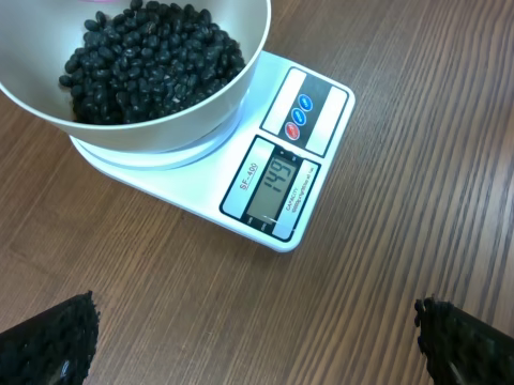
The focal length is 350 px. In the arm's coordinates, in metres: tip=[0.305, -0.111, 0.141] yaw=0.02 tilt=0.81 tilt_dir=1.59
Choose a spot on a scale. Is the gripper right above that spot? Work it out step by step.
Scale: pixel (245, 178)
Going straight down, the gripper lands at: (265, 319)
Error right in the image ~ -0.015 m
Error up in the image ~ 0.098 m
Image right, in the arm's axes = (cos(yaw), sin(yaw)) = (cos(0.02), sin(0.02)) = (1.000, 0.020)
Image up, in the arm's axes = (-sin(yaw), cos(yaw)) = (-0.020, 1.000)
Move = error right * image right + error up * image up = -0.015 * (1.000, 0.020) + 0.098 * (-0.020, 1.000) = (-0.017, 0.098) m
Goal = tip + move = (0.305, -0.111) + (-0.017, 0.098) = (0.288, -0.013) m
Distance to move = sqrt((-0.017)**2 + 0.098**2) = 0.099 m
Lined up (within 0.02 m)? 0.099 >= 0.02, so no
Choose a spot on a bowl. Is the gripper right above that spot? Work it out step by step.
Bowl: pixel (31, 30)
Going straight down, the gripper lands at: (265, 319)
Error right in the image ~ -0.157 m
Error up in the image ~ 0.179 m
Image right, in the arm's axes = (cos(yaw), sin(yaw)) = (cos(0.02), sin(0.02)) = (1.000, 0.020)
Image up, in the arm's axes = (-sin(yaw), cos(yaw)) = (-0.020, 1.000)
Move = error right * image right + error up * image up = -0.157 * (1.000, 0.020) + 0.179 * (-0.020, 1.000) = (-0.161, 0.176) m
Goal = tip + move = (0.305, -0.111) + (-0.161, 0.176) = (0.144, 0.065) m
Distance to move = sqrt((-0.161)**2 + 0.176**2) = 0.239 m
Lined up (within 0.02 m)? 0.239 >= 0.02, so no
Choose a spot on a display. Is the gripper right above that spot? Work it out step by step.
Display: pixel (281, 171)
Going straight down, the gripper lands at: (265, 319)
Error right in the image ~ 0.011 m
Error up in the image ~ 0.105 m
Image right, in the arm's axes = (cos(yaw), sin(yaw)) = (cos(0.02), sin(0.02)) = (1.000, 0.020)
Image up, in the arm's axes = (-sin(yaw), cos(yaw)) = (-0.020, 1.000)
Move = error right * image right + error up * image up = 0.011 * (1.000, 0.020) + 0.105 * (-0.020, 1.000) = (0.009, 0.105) m
Goal = tip + move = (0.305, -0.111) + (0.009, 0.105) = (0.314, -0.006) m
Distance to move = sqrt(0.009**2 + 0.105**2) = 0.105 m
Lined up (within 0.02 m)? 0.105 >= 0.02, so no
